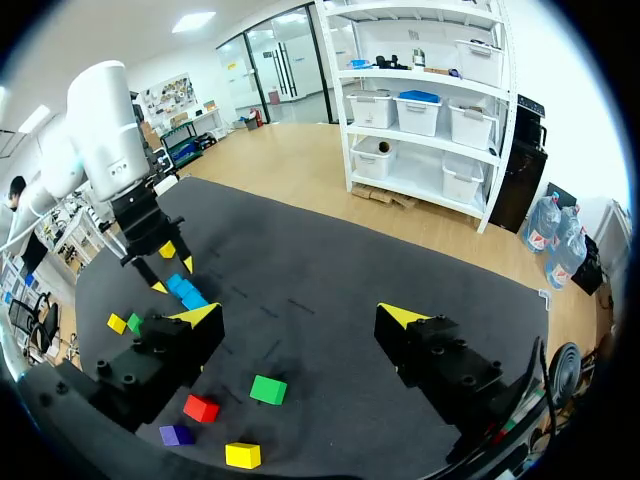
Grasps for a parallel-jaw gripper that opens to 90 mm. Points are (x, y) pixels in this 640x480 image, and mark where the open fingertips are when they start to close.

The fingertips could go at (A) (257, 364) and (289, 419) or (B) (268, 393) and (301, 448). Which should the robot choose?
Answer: A

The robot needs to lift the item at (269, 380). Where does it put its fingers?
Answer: [[253, 369], [295, 412]]

